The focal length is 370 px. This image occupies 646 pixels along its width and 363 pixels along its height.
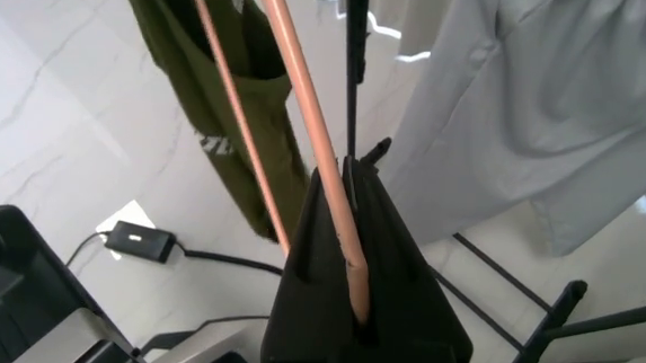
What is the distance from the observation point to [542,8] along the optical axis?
15.26 inches

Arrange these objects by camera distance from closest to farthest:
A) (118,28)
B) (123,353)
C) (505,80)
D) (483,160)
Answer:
(123,353)
(505,80)
(483,160)
(118,28)

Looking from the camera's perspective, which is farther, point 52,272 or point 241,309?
point 241,309

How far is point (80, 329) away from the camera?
15.11 inches

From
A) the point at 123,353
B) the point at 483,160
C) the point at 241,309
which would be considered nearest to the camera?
the point at 123,353

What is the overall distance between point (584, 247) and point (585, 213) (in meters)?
0.453

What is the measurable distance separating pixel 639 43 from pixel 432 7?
1.093 m

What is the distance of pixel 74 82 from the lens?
1.555m

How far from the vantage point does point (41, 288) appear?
41.0 cm

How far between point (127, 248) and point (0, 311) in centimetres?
78.2

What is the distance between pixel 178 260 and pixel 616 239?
1.361m

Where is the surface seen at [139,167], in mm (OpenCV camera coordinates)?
(-686, -54, 1326)

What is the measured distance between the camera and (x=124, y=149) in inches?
53.86

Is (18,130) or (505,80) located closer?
(505,80)

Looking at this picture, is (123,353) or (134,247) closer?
(123,353)

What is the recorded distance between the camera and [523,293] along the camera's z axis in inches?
41.99

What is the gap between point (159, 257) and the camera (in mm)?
1115

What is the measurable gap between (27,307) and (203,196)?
87.3 centimetres

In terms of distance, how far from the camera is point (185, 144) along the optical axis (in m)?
1.374

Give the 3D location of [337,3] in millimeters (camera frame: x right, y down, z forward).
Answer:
(69, -839, 1699)

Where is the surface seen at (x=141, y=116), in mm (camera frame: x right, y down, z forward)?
(-742, -266, 1449)

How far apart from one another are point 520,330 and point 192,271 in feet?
3.207

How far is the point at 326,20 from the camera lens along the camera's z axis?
5.536 feet
